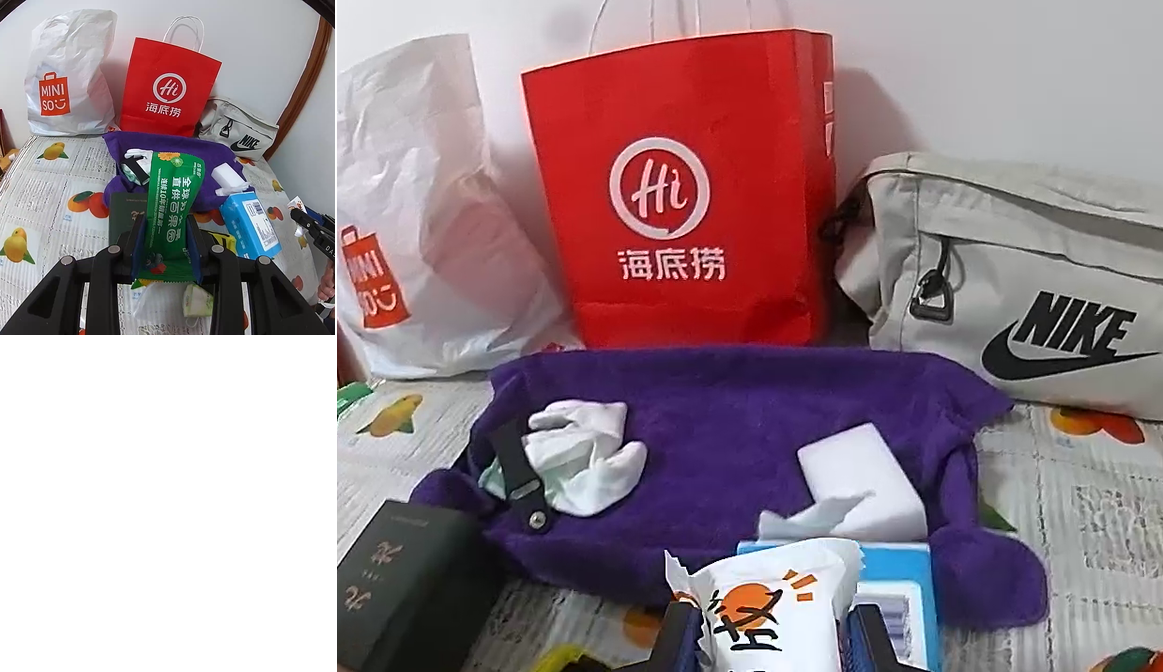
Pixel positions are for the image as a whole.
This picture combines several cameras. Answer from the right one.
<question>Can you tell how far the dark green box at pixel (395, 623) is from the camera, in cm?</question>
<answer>around 21.3cm</answer>
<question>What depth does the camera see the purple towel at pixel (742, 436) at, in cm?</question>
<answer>around 40.4cm</answer>
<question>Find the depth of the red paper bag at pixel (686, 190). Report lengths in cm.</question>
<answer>around 44.0cm</answer>
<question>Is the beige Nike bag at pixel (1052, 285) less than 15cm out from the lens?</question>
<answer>no</answer>
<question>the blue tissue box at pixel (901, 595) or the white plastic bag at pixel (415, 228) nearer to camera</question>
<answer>the blue tissue box</answer>
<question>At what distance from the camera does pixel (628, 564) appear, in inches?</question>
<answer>around 10.7in</answer>
